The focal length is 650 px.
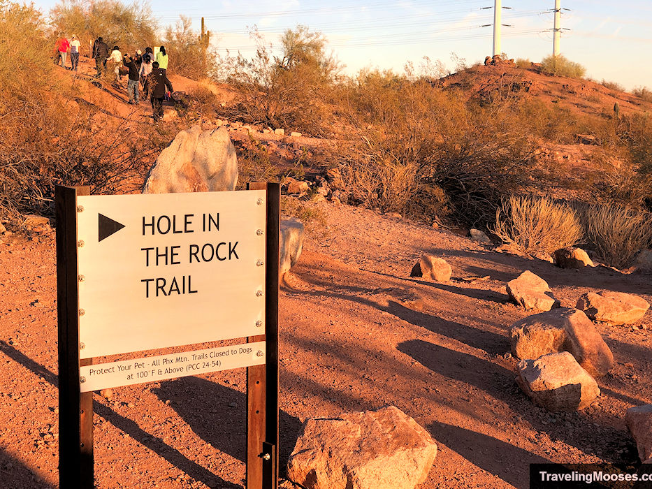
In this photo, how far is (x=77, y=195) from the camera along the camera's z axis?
2.66m

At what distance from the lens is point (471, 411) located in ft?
14.6

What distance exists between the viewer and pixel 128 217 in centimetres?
281

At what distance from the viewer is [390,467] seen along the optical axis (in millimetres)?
3344

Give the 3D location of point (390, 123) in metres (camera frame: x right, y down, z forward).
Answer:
(1.51, -2.83, 15.39)

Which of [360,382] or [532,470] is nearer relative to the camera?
[532,470]

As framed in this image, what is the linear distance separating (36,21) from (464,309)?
1296cm

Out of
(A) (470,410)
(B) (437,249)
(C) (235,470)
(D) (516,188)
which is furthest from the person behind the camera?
(D) (516,188)

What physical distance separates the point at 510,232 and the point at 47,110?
8.75 m

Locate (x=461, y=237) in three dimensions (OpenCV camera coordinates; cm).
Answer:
(245, -13, 1188)

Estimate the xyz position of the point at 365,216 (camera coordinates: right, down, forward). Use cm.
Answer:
(75, -52, 1228)

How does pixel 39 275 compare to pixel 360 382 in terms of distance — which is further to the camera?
pixel 39 275

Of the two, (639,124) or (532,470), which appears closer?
(532,470)

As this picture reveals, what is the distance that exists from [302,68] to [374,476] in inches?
767

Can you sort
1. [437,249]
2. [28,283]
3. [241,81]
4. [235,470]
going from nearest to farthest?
[235,470] → [28,283] → [437,249] → [241,81]

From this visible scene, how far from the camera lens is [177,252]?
2940mm

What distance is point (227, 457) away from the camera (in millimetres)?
3749

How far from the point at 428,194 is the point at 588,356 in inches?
361

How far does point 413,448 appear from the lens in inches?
136

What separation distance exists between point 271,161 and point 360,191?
8.77 feet

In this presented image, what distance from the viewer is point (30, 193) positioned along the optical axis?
910 cm

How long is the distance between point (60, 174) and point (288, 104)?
38.7ft

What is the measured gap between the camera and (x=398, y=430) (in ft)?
11.7
